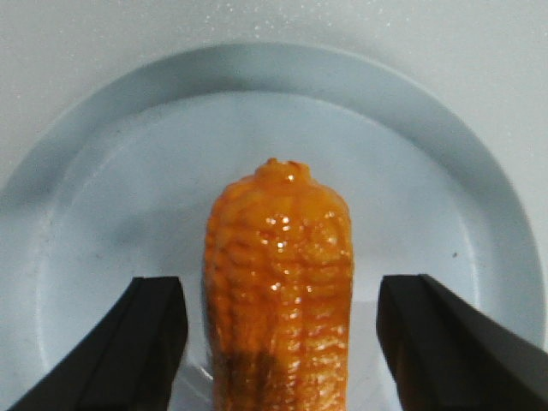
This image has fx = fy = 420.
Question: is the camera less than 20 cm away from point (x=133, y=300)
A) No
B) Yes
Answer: B)

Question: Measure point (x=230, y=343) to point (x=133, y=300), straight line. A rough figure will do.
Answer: 3 cm

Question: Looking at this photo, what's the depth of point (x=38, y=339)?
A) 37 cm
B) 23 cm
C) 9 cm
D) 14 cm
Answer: D)

